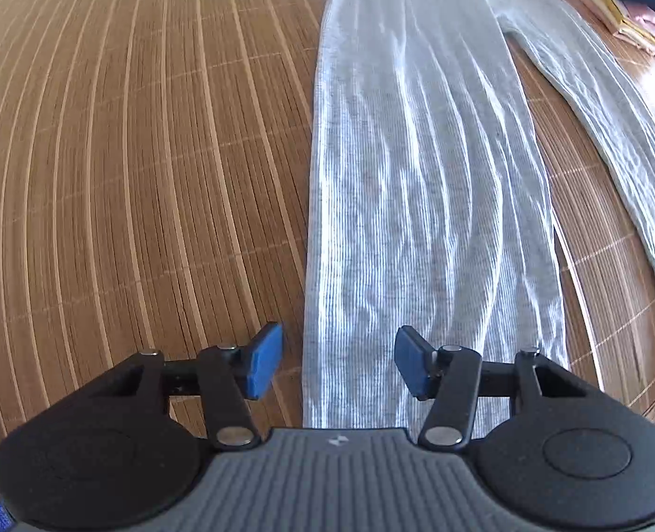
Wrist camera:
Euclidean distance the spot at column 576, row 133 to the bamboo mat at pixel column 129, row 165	31.5 centimeters
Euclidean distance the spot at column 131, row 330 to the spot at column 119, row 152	10.6 centimeters
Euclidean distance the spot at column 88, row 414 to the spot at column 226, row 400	3.5 centimeters
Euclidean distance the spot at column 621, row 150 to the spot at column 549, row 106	8.1 centimeters
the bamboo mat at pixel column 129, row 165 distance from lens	17.5 centimeters
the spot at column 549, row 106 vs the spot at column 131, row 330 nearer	the spot at column 131, row 330
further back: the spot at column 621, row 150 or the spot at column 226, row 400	the spot at column 621, row 150
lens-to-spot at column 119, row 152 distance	17.6 centimeters
